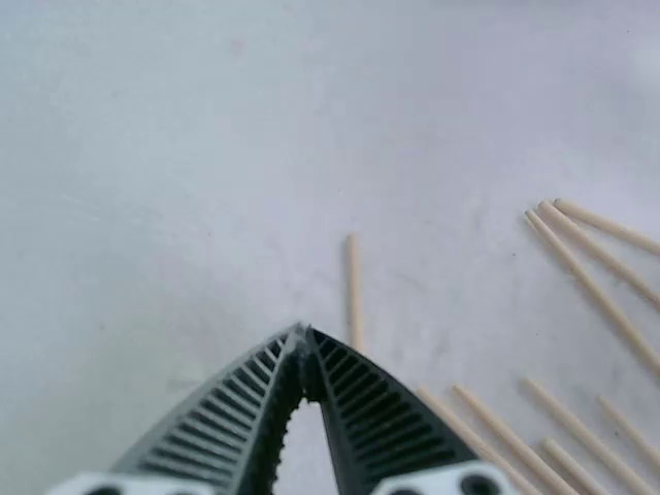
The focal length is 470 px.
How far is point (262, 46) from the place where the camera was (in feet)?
0.850

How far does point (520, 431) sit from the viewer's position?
0.175 meters

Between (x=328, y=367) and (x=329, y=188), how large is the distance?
0.407 feet

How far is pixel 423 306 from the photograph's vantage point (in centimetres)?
19.6

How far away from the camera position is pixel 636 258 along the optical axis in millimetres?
199

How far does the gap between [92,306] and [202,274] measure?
48 millimetres

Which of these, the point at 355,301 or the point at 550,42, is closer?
the point at 355,301

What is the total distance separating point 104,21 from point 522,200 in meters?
0.248

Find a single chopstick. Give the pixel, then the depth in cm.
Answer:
(354,289), 19.9 cm

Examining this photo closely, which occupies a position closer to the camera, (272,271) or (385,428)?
(385,428)

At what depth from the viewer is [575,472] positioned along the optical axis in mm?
168

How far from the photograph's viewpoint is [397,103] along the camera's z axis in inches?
9.44

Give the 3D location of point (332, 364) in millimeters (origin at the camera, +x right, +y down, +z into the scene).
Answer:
(3, 29, 112)

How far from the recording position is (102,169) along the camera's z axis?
23.1 centimetres

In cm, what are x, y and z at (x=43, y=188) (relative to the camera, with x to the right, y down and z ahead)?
(-13.4, -2.6, 22.9)

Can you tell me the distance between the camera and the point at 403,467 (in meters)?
0.078

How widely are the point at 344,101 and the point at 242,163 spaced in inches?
2.45
